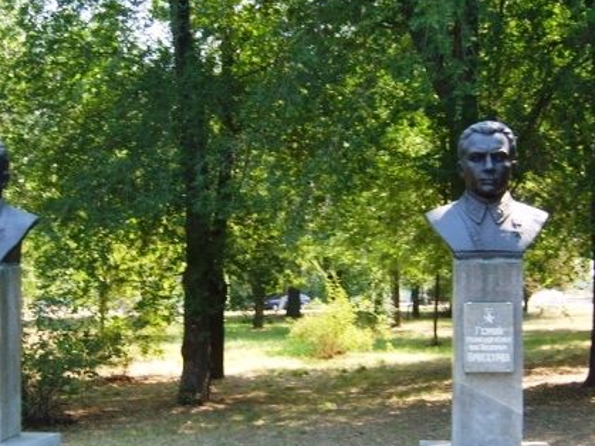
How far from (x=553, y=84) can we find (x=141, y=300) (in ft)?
24.4

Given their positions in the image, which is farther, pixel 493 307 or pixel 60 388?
pixel 60 388

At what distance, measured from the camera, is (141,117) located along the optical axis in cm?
1418

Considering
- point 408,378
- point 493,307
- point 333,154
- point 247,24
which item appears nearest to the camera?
point 493,307

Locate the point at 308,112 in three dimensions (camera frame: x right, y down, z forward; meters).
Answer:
(0.13, -1.29, 12.97)

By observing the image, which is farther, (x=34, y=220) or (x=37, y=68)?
(x=37, y=68)

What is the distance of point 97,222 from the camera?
44.4ft

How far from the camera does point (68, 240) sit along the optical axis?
1476cm

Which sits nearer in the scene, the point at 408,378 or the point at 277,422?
the point at 277,422

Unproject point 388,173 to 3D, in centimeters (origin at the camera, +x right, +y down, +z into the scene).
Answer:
(153, -83, 1873)

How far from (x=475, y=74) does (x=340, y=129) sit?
1629mm

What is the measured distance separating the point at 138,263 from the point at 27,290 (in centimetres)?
480

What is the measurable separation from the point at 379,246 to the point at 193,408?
776cm

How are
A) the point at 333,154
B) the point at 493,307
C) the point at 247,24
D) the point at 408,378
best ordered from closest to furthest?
the point at 493,307 < the point at 333,154 < the point at 247,24 < the point at 408,378

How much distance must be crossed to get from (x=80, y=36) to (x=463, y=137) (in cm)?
822

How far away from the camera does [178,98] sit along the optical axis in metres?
14.2

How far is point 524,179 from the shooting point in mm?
15150

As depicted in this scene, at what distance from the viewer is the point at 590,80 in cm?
1332

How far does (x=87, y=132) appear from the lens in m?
14.6

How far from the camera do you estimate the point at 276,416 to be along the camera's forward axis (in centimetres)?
1491

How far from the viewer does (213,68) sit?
15191 millimetres

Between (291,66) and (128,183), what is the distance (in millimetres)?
2694

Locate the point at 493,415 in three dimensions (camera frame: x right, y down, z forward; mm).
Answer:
(1412, 1388, 7963)
